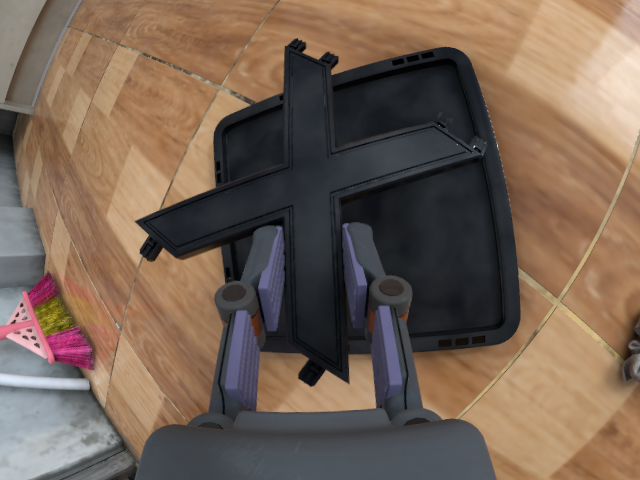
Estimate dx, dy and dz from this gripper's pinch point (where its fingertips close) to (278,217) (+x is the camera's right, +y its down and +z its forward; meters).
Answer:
(-0.017, -0.022, 0.012)

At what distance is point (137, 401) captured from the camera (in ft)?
1.321

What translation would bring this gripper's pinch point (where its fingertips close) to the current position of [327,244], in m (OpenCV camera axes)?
(0.006, -0.009, 0.009)

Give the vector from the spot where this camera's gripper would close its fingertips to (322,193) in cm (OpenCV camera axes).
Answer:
(0.4, -3.4, 1.4)

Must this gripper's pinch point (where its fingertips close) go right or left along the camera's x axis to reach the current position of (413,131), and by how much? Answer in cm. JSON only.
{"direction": "right", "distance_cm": 5.5}

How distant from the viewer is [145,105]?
1.247 ft

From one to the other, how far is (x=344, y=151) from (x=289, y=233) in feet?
0.171

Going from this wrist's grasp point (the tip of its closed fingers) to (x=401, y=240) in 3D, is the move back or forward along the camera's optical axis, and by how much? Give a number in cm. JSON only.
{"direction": "forward", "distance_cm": 9.1}

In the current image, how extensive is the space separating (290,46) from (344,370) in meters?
0.195

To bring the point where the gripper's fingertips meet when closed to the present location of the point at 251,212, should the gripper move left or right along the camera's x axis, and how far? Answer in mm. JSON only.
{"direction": "left", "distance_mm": 31}

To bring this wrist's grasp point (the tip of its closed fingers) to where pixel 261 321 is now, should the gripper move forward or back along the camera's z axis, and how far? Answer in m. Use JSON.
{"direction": "back", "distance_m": 0.026}

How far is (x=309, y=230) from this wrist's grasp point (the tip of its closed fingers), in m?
0.019

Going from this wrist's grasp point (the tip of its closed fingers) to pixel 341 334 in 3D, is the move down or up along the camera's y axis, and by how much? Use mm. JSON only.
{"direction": "down", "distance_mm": 33}

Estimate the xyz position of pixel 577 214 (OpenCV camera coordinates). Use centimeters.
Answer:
(20.0, -2.0, 17.7)

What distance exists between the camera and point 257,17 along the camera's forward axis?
297 millimetres

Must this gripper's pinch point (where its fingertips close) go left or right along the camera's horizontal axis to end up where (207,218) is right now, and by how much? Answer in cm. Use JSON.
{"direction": "left", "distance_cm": 5.4}

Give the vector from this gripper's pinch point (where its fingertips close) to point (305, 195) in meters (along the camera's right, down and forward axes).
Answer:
(-0.004, -0.033, 0.014)

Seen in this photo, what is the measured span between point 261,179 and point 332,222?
43 mm

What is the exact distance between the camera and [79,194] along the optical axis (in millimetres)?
477

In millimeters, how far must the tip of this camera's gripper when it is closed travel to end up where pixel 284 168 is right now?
53
